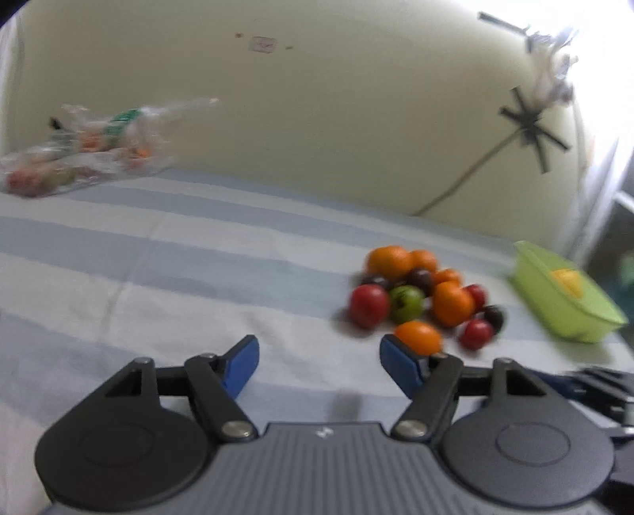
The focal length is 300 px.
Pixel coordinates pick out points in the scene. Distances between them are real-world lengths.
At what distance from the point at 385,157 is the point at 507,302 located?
29.3cm

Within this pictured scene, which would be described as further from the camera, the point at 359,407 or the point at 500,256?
the point at 500,256

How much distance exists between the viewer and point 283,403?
0.14 meters

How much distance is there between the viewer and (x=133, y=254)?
20.4 cm

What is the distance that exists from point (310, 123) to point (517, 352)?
405mm

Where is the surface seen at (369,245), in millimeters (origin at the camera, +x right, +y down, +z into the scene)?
(52, -29, 331)

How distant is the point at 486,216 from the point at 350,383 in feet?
1.71

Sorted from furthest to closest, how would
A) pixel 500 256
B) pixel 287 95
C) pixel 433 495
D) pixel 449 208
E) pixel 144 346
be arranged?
pixel 449 208, pixel 500 256, pixel 287 95, pixel 144 346, pixel 433 495

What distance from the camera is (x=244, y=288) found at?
0.21m

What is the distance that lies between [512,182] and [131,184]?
26.30 inches

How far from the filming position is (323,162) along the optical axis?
0.45 m

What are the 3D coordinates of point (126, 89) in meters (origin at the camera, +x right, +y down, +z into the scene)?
(-0.312, -0.287, 0.321)

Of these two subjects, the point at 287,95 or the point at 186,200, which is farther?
the point at 287,95

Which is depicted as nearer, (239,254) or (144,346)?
(144,346)

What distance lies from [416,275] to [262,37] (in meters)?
0.39

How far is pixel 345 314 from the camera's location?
0.706ft

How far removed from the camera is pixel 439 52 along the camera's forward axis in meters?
0.35

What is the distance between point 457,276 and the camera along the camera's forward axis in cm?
26.1

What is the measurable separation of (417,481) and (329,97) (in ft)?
1.50

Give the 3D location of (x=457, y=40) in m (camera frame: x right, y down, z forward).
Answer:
(0.220, -0.380, 0.336)

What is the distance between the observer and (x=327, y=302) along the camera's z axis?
0.728 feet

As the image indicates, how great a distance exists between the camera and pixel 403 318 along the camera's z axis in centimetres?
21.3

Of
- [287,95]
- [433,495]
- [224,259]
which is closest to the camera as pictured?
[433,495]
